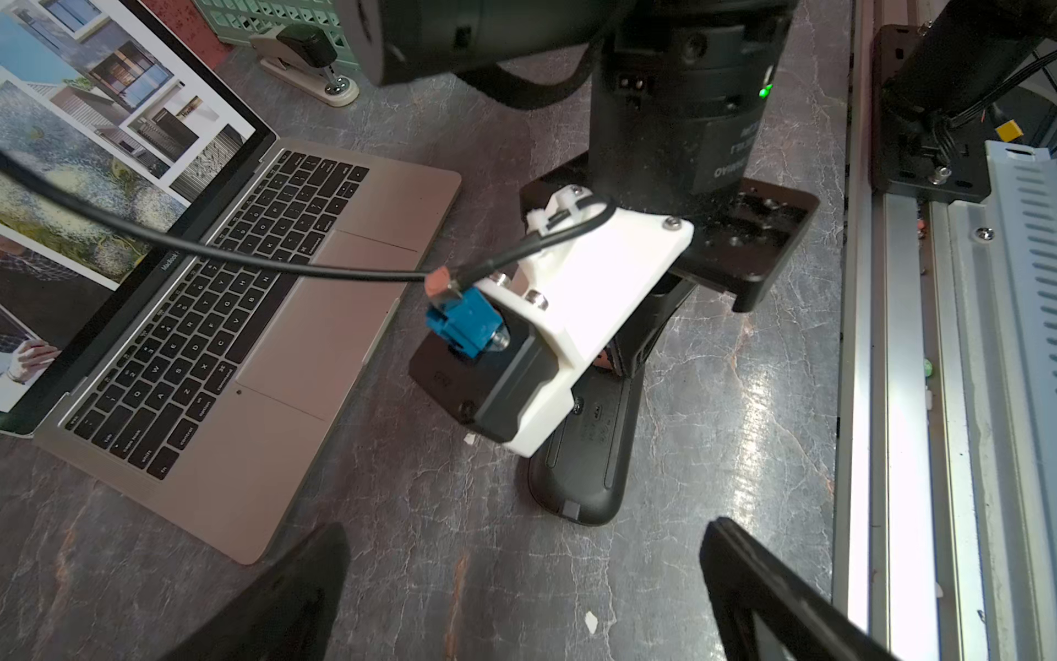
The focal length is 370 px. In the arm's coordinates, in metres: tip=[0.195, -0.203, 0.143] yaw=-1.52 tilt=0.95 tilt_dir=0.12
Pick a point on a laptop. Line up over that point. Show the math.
Laptop: at (181, 368)
Where the gripper would land: (551, 534)
Offset right in the image ≈ -0.274 m
Offset up in the image ≈ 0.106 m
Image right, in the arm's axes = (cos(yaw), sin(yaw)) = (cos(-1.52), sin(-1.52)) = (0.051, -0.999)
Image up, in the arm's axes = (-sin(yaw), cos(yaw)) = (0.999, 0.051)
Move = offset right × image right + offset up × image up = -0.274 × (0.051, -0.999) + 0.106 × (0.999, 0.051) = (0.092, 0.279) m
New position = tip + move = (0.195, -0.203) + (0.092, 0.279) = (0.287, 0.076) m
Length of the move = √(0.092² + 0.279²) = 0.294 m
Lined up to begin with (within 0.02 m)? 0.294 ≥ 0.02, so no
